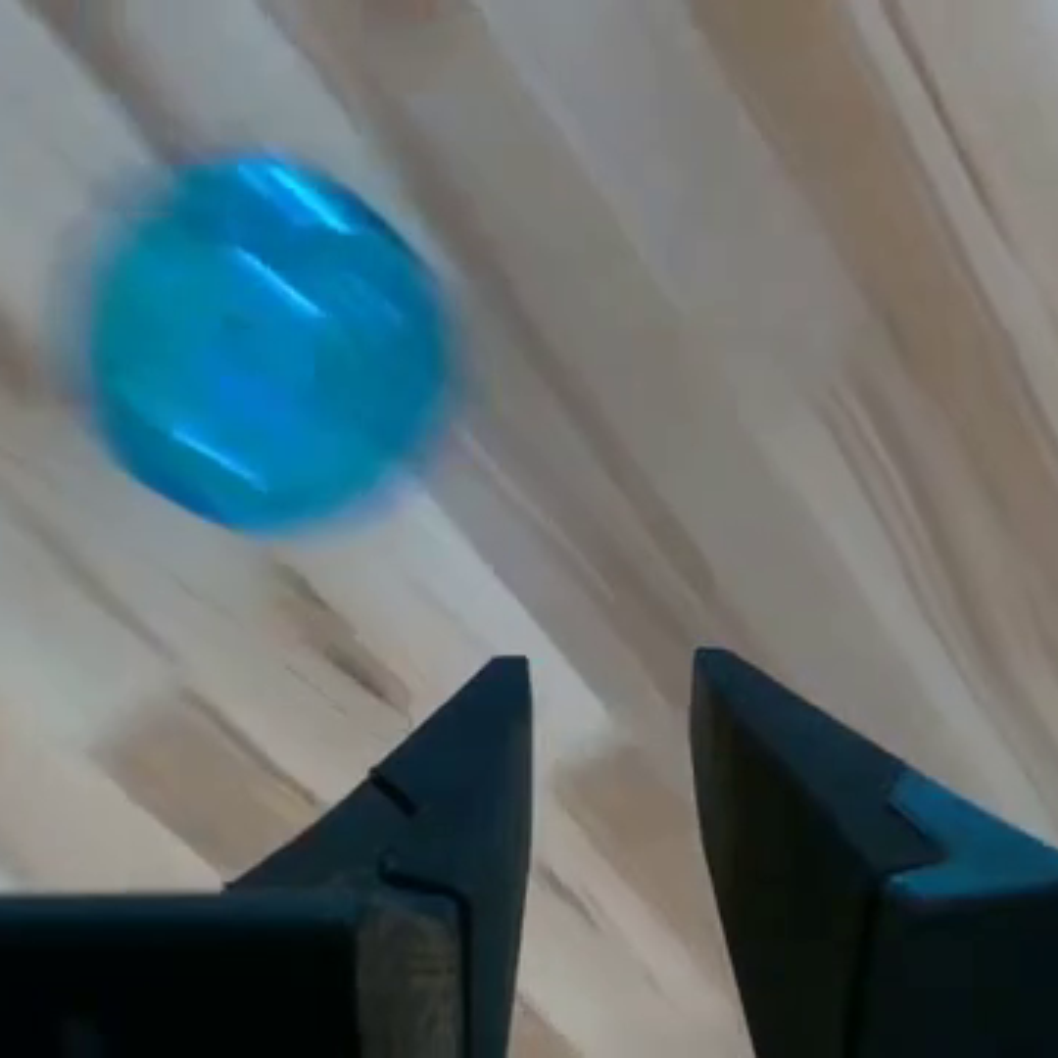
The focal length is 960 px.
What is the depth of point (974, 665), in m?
0.318
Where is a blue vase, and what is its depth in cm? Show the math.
Position in the image: (271, 321)
Edge pixels: (138, 210), (379, 484)
Apparent size = √((379 - 138)² + (484 - 210)²) = 365 px
True size ≈ 6.8 cm
Distance from the camera = focal length × true size / apparent size = 960 × 6.8 / 365 = 17.9 cm
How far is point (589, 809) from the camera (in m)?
0.316
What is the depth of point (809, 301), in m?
0.274
